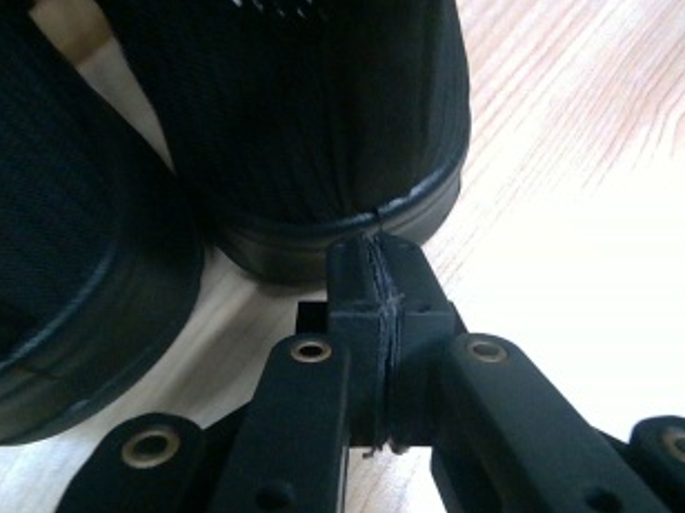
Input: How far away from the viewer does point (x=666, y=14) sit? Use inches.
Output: It's 7.1 in away.
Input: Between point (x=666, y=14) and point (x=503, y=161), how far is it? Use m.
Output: Around 0.088 m, point to point.
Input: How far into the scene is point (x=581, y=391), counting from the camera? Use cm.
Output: Roughly 14.3 cm.
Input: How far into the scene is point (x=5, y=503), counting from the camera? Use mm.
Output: 130 mm from the camera.
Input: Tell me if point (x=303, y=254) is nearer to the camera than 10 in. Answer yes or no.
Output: yes
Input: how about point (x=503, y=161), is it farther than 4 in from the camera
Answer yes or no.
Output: yes
